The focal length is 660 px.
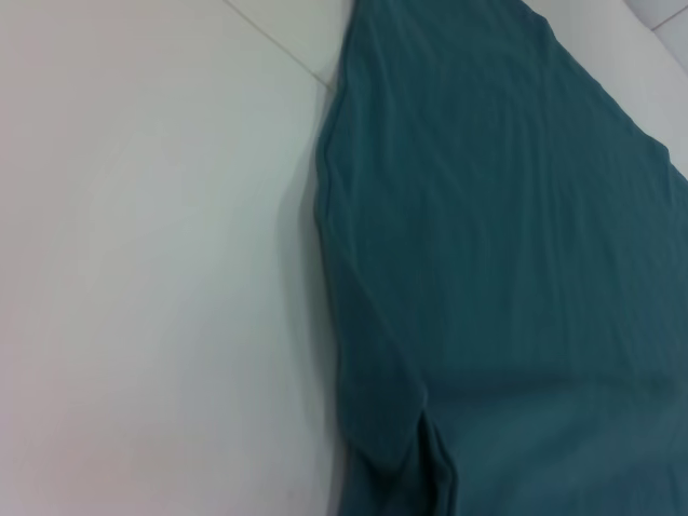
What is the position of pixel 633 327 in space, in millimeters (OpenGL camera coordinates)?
(181, -44, -418)

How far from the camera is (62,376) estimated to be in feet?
0.544

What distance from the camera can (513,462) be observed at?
26.5 centimetres

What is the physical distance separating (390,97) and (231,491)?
8.44 inches

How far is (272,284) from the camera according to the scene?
22.7 cm

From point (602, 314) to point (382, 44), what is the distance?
0.203m

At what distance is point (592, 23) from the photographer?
0.677 meters

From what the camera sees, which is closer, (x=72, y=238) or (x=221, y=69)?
(x=72, y=238)

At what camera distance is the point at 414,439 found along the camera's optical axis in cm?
21.8

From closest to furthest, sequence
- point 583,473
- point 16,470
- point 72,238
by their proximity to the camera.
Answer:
1. point 16,470
2. point 72,238
3. point 583,473

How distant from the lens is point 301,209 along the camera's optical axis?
0.254 m

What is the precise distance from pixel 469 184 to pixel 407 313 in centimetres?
11.3

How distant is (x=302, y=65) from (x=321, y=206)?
77 millimetres

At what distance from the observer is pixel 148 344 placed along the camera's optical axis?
0.608 ft

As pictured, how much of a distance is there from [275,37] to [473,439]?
18.9 centimetres

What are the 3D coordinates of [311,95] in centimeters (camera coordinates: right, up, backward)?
(-1.4, 7.2, -29.1)

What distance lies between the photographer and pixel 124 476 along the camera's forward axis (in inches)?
6.51

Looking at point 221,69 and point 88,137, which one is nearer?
point 88,137

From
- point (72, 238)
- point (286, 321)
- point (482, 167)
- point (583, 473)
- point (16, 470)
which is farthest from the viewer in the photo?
point (482, 167)

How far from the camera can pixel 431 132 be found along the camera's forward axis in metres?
0.347

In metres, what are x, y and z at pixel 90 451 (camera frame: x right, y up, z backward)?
(-0.062, -0.048, -0.162)

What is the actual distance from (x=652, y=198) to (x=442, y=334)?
36.3 cm

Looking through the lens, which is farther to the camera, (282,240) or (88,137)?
(282,240)
